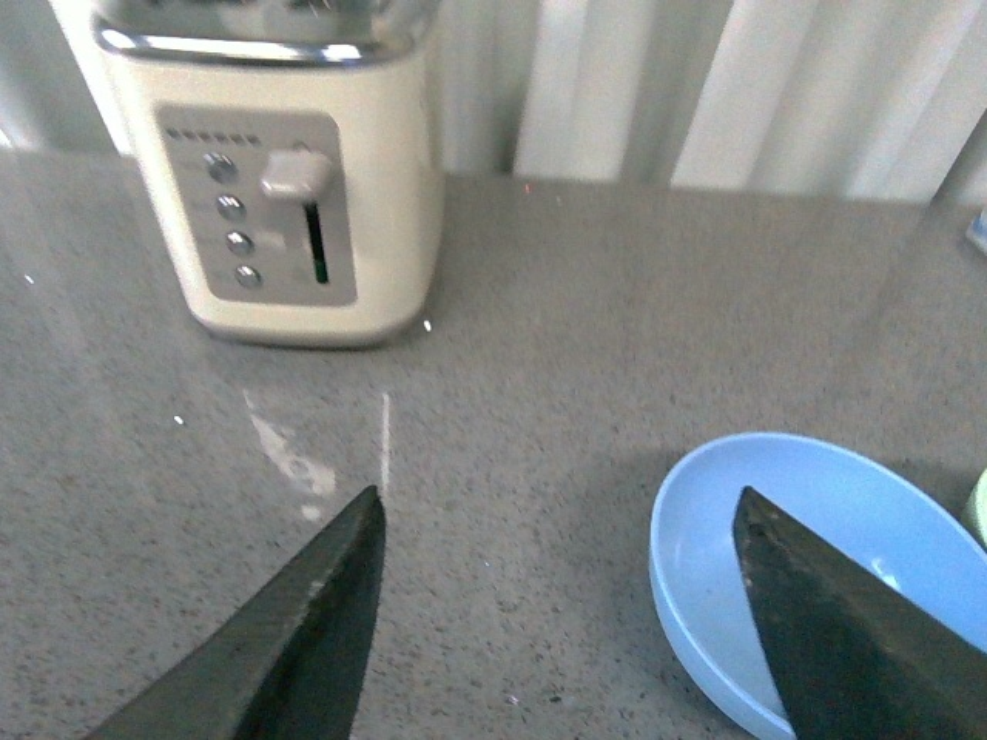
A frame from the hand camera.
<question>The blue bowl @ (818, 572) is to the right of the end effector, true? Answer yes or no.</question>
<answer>yes</answer>
